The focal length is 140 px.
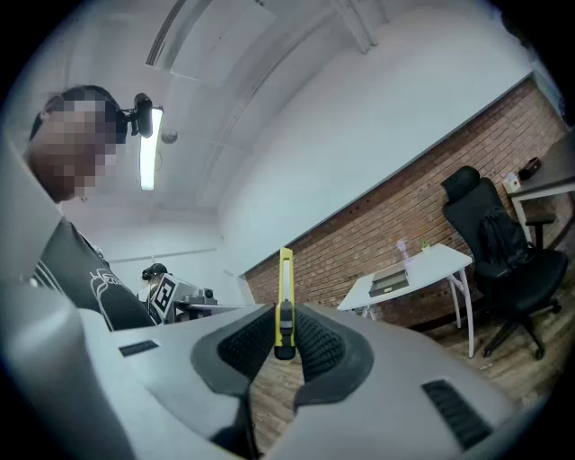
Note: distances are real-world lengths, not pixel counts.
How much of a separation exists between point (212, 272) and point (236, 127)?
2.334 m

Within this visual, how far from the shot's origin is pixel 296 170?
145.2 cm

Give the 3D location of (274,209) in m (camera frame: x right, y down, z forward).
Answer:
(-0.176, -0.282, 1.682)

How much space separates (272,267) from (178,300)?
182.9cm

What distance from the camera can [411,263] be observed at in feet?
2.598

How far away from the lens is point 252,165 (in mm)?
1915

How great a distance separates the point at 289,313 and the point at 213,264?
2544mm

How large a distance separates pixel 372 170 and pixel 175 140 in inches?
92.76

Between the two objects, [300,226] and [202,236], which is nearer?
[300,226]

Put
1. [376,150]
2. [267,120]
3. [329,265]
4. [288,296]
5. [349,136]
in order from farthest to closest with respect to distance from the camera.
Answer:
[267,120], [329,265], [349,136], [376,150], [288,296]

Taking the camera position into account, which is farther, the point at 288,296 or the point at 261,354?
the point at 288,296

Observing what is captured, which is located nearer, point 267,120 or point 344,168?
point 344,168

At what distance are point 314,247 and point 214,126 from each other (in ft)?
6.918

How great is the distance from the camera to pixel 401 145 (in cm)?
79.7

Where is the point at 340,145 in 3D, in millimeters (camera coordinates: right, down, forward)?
(495, -836, 1124)

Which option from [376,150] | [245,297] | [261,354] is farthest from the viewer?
[245,297]

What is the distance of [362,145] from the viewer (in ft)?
3.282

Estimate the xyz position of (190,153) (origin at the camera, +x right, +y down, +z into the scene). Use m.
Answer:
(-1.433, -1.163, 1.573)

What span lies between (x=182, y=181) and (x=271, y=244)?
1865mm

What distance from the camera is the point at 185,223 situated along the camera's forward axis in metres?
2.200

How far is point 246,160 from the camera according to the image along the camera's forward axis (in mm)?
2008

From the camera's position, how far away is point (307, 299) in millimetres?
1599

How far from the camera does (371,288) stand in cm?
72.5
